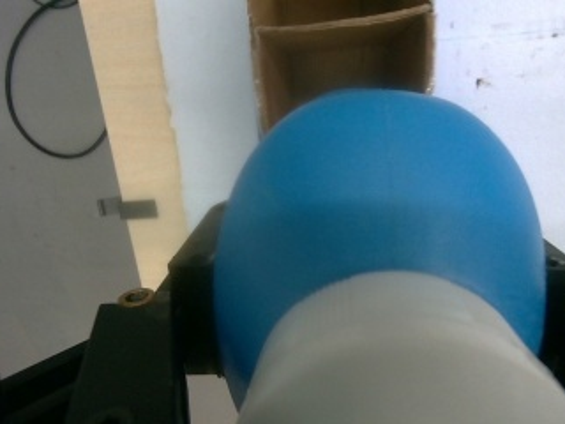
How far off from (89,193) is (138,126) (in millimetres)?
879

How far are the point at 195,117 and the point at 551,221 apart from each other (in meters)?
0.386

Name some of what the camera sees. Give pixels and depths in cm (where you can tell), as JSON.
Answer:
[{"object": "box", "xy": [339, 53]}, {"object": "bottle", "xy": [378, 200], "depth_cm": 6.6}]

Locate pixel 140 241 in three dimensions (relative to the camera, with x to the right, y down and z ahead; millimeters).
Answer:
(-167, 35, 470)

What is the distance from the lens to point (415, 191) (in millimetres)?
66

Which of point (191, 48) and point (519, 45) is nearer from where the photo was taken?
point (519, 45)

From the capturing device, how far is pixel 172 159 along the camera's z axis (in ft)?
1.416

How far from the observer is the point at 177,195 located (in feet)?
1.452

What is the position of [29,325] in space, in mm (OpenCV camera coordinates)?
(-849, 384, 1364)

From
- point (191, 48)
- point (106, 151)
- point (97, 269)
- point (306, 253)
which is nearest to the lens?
point (306, 253)

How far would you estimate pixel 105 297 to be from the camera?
1292 millimetres

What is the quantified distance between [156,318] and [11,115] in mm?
1374

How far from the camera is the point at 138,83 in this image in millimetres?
416

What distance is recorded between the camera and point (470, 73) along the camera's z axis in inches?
13.68

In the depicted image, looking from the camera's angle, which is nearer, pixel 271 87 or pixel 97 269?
pixel 271 87

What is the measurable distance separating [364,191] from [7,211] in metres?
1.473

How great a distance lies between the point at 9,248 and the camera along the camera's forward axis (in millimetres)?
1293

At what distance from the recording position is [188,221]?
0.445 meters
